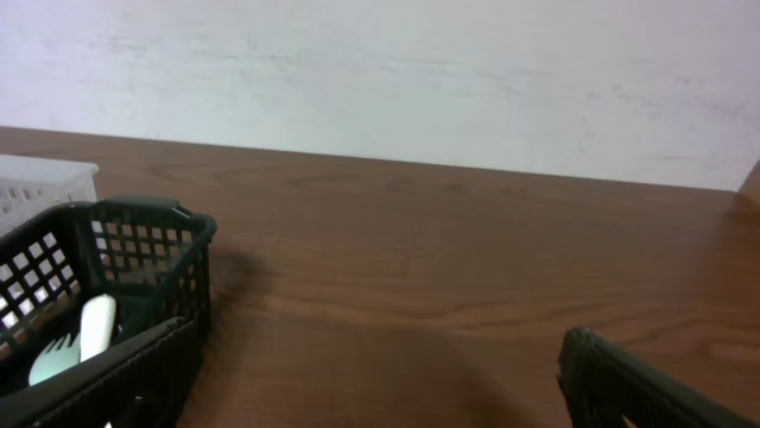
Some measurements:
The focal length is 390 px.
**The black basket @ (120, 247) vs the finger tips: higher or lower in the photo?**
The black basket @ (120, 247) is higher in the photo.

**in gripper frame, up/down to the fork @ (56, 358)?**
To line the gripper up with the fork @ (56, 358) in its own frame, it must move 12.4 centimeters down.

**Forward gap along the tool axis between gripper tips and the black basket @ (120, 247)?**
To be level with the black basket @ (120, 247), the gripper must still advance 19.2 centimeters.

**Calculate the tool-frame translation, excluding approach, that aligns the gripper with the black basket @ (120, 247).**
To center the black basket @ (120, 247) on the tool axis, the gripper moves 20.5 centimeters to the left and 8.1 centimeters down.

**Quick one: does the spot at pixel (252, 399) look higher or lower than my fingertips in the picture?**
The spot at pixel (252, 399) is lower in the picture.

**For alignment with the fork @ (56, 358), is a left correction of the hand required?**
yes

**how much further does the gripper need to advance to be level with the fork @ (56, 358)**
In the pointing direction, the distance still to close between the jaws and the fork @ (56, 358) is 11.9 centimeters.

